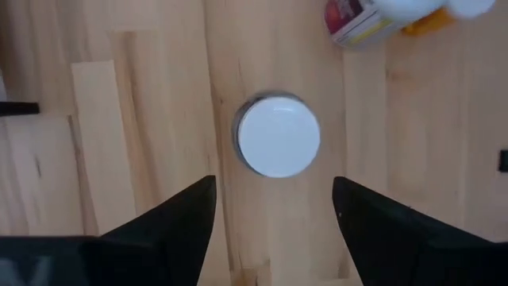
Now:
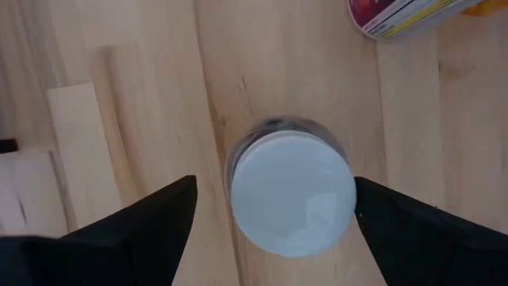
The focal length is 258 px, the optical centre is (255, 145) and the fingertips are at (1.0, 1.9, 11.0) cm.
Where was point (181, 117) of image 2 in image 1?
[186, 95]
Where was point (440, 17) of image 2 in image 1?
[384, 34]
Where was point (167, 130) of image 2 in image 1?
[174, 105]
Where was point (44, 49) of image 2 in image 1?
[73, 29]
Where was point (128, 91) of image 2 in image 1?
[143, 70]
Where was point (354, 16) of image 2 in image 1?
[327, 26]
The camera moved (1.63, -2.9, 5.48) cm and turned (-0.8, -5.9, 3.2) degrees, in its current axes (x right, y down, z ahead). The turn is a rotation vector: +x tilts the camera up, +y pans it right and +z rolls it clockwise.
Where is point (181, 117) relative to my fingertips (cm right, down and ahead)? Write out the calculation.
Match in image 1: (186, 95)
Lens distortion: small
Corrected for the turn = (186, 95) rotated by (0.8, 5.9, -3.2) degrees = (211, 96)
Shift in x = 211 - 181 = 30 px
Pixels from centre = 211 - 255 = -44 px
Depth = (focal length * move right - pixels from centre * move ahead) / shift = (258 * 1.63 - (-44) * 5.48) / 30 = (420.54 - (-241.12)) / 30 = 661.66 / 30 = 22.1 cm
Right of the camera = (x - centre x) * depth / focal length = (181 - 255) * 22.1 / 258 = -6.3 cm
Down from the camera = (y - centre y) * depth / focal length = (117 - 145) * 22.1 / 258 = -2.4 cm
Offset = (right, down, depth) - fingertips = (-6.3, -2.4, 22.1) - (1.0, 1.9, 11.0) = (-7.3, -4.3, 11.1) cm
Between the fingers? no
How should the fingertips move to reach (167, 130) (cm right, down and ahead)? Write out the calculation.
Match in image 1: (174, 105)
Lens distortion: small
Corrected for the turn = (174, 105) rotated by (0.8, 5.9, -3.2) degrees = (200, 106)
Shift in x = 200 - 167 = 33 px
Pixels from centre = 200 - 255 = -55 px
Depth = (focal length * move right - pixels from centre * move ahead) / shift = (258 * 1.63 - (-55) * 5.48) / 33 = (420.54 - (-301.4)) / 33 = 721.94 / 33 = 21.9 cm
Right of the camera = (x - centre x) * depth / focal length = (167 - 255) * 21.9 / 258 = -7.5 cm
Down from the camera = (y - centre y) * depth / focal length = (130 - 145) * 21.9 / 258 = -1.3 cm
Offset = (right, down, depth) - fingertips = (-7.5, -1.3, 21.9) - (1.0, 1.9, 11.0) = (-8.5, -3.2, 10.9) cm
Between the fingers? no
